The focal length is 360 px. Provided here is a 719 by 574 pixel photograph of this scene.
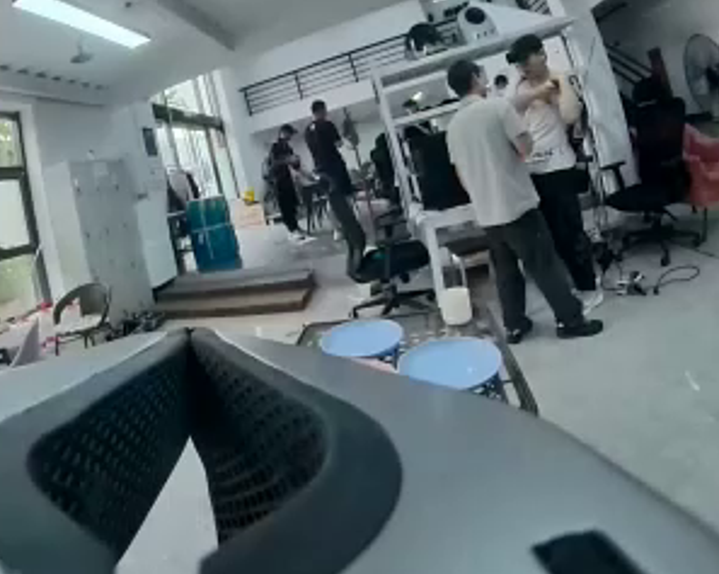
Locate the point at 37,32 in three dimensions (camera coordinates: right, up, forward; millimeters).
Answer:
(-2341, 1840, 1549)

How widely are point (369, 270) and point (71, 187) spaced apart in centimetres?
265.3

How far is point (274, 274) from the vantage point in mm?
3806

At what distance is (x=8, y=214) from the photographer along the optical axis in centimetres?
234.8

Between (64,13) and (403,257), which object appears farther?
(403,257)

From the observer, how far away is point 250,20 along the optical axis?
283.0 centimetres

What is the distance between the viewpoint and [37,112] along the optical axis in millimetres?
2310

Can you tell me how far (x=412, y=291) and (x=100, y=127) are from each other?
12.507ft

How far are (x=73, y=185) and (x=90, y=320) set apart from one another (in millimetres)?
1309

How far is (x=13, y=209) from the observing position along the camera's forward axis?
239.7cm

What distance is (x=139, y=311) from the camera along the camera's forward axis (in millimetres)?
3456

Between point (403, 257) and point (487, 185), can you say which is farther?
point (403, 257)

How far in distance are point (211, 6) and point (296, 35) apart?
99.0 centimetres

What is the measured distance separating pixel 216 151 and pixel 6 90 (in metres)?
3.506

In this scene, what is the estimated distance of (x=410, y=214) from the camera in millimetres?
2922

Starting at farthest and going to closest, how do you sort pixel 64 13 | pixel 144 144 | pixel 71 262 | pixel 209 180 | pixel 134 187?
pixel 209 180
pixel 144 144
pixel 134 187
pixel 71 262
pixel 64 13

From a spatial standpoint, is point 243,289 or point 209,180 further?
point 209,180

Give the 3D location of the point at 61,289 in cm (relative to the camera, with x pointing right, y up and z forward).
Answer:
(-280.1, -23.4, 287.1)

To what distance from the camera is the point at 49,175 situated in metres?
2.448

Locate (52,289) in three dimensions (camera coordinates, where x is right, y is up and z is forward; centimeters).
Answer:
(-296.9, -25.4, 289.8)

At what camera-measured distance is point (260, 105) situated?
17.753 ft

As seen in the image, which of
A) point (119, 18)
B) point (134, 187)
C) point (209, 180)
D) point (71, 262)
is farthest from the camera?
point (209, 180)

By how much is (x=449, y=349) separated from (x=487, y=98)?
4.895ft
